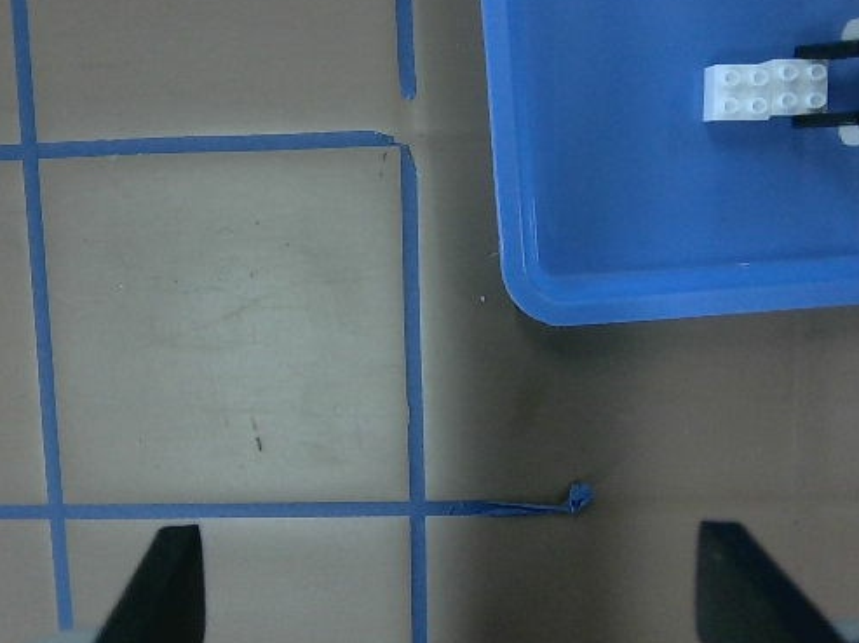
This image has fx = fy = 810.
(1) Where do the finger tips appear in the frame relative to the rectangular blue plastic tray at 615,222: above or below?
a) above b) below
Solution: b
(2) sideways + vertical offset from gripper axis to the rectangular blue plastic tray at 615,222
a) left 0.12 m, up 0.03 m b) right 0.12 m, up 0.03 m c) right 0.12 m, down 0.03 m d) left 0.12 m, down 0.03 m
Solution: b
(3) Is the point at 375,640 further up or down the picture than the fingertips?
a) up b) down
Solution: b
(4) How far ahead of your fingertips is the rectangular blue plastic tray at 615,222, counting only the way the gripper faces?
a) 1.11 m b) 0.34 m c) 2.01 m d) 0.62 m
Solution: b
